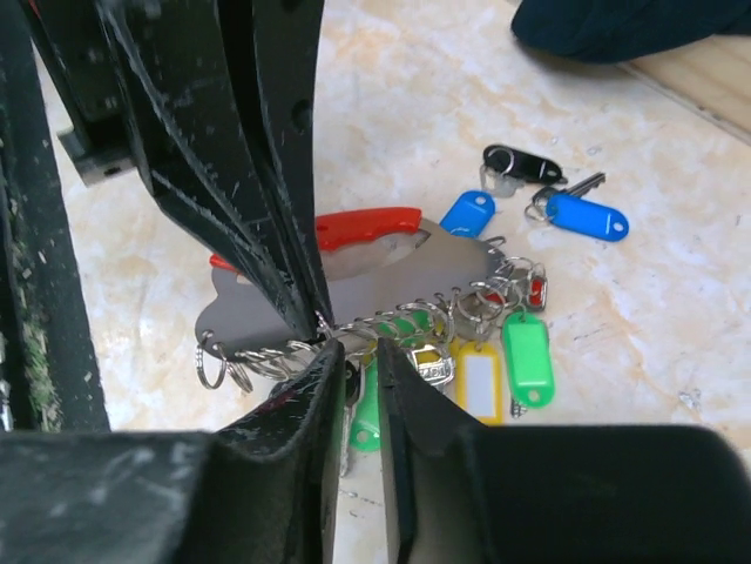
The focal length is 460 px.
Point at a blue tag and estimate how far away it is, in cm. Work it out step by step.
Pixel: (473, 210)
Endpoints: (455, 203), (485, 226)
Apparent size = √((485 − 455)² + (226 − 203)²) = 38 px
Physical size ≈ 2.1 cm
Depth = focal length × physical size / apparent size = 460 × 2.1 / 38 = 25.4 cm
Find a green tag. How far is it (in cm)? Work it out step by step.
Pixel: (525, 334)
Endpoints: (522, 313), (534, 406)
Apparent size = √((534 − 522)² + (406 − 313)²) = 94 px
Physical size ≈ 4.6 cm
Depth = focal length × physical size / apparent size = 460 × 4.6 / 94 = 22.5 cm
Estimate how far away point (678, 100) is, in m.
0.30
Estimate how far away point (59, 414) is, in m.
0.24
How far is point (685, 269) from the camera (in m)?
0.26
